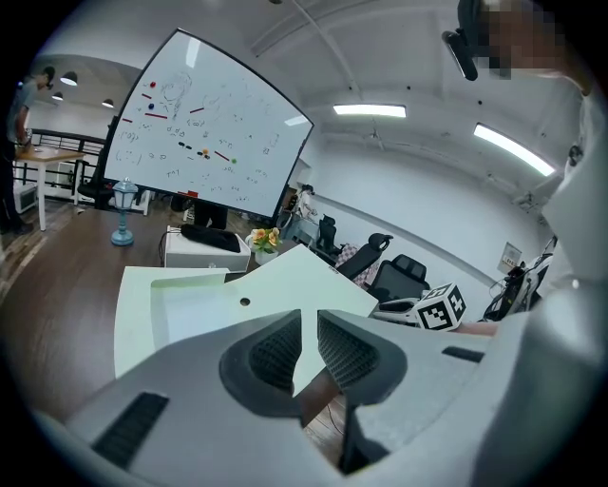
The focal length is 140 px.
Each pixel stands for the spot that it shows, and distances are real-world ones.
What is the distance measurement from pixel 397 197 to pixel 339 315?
3291mm

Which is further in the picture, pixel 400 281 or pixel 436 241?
pixel 436 241

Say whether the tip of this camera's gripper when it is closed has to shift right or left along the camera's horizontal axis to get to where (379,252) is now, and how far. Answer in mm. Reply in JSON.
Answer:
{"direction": "right", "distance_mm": 565}

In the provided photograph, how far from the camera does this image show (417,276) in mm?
1142

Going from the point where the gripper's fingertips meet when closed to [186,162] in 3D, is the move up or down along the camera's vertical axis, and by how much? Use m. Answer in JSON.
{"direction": "up", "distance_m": 0.485}

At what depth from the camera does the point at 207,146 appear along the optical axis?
0.632 meters

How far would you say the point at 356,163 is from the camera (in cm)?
313.5

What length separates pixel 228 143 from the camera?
70.2 centimetres

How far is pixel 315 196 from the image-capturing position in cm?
385.5

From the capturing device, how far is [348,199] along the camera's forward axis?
3.270 meters

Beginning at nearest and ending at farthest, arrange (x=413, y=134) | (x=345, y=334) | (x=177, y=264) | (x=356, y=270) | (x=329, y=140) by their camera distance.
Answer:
(x=345, y=334), (x=177, y=264), (x=356, y=270), (x=413, y=134), (x=329, y=140)

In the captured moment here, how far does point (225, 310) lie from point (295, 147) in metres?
1.168

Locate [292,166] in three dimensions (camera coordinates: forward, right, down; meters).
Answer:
(1.089, -0.117, -0.596)

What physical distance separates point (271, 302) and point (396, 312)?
0.307 m

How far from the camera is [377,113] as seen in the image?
1605mm

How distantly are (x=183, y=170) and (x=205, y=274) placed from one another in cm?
72.9

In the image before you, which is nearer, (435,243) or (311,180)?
(435,243)

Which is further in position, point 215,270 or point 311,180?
point 311,180

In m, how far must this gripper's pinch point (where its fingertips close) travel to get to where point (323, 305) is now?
0.258

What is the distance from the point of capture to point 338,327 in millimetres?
84

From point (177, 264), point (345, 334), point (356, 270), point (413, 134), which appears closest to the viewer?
point (345, 334)

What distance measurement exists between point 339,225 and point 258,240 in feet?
10.202

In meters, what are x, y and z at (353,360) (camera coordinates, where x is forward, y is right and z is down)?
(0.065, 0.027, 0.069)

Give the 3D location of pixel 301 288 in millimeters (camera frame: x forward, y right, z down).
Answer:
(382, -13, 134)

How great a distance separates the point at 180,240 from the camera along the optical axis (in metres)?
0.320

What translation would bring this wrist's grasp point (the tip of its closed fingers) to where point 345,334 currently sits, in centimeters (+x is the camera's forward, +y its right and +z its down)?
(-3.5, 1.5, 0.3)

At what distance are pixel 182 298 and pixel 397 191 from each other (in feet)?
11.243
